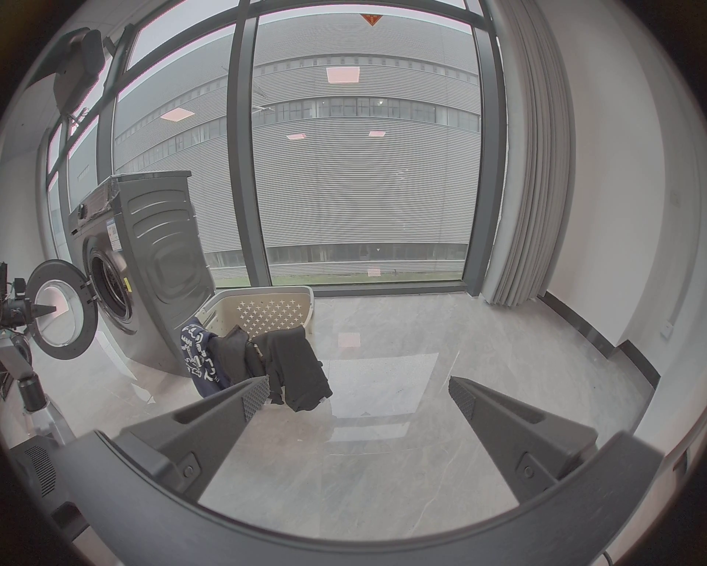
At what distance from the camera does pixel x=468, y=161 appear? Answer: 96.7 centimeters.
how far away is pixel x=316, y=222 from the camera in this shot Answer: 112.7 centimeters.
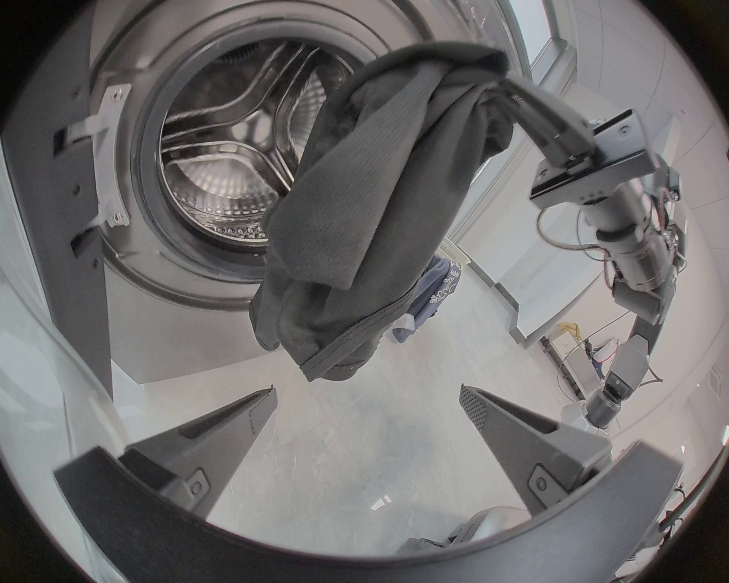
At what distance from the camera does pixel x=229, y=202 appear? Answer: 40.0 centimeters.
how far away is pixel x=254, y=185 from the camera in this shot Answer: 41.6 centimeters.
